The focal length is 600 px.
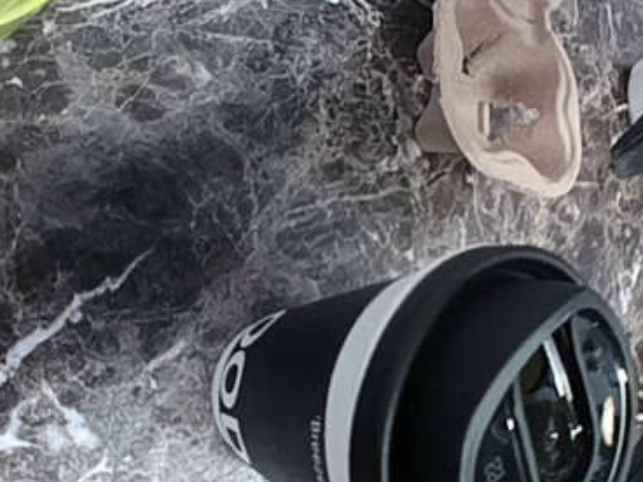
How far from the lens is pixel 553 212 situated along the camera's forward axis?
0.339m

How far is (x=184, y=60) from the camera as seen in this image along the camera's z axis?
0.738ft

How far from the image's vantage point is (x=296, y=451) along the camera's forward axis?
0.140 meters

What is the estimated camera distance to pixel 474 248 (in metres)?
0.136

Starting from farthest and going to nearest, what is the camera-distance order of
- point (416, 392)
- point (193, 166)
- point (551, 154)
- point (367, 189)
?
point (551, 154), point (367, 189), point (193, 166), point (416, 392)

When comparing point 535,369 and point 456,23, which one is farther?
point 456,23

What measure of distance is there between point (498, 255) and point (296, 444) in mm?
66

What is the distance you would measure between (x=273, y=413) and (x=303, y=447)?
0.022m

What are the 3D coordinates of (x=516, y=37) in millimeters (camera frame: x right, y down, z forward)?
(102, -106, 290)

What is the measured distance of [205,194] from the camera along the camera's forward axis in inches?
8.78

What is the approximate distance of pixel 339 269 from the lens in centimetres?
25.1

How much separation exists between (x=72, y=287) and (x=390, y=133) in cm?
16.0

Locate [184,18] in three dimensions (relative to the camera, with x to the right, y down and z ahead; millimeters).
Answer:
(-56, -90, 227)

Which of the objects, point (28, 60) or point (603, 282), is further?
point (603, 282)

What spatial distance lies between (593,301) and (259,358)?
0.099 meters

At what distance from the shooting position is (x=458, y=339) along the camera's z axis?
117mm

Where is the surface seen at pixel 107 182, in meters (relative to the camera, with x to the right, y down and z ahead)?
(-0.076, -0.020, 0.203)

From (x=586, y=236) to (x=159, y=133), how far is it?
27.2 cm

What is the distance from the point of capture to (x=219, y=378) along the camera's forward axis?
20.9 cm

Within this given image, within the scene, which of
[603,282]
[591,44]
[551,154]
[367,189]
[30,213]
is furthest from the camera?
[591,44]

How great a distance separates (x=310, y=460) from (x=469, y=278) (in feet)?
0.182

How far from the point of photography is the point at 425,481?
108 millimetres

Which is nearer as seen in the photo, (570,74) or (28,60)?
(28,60)
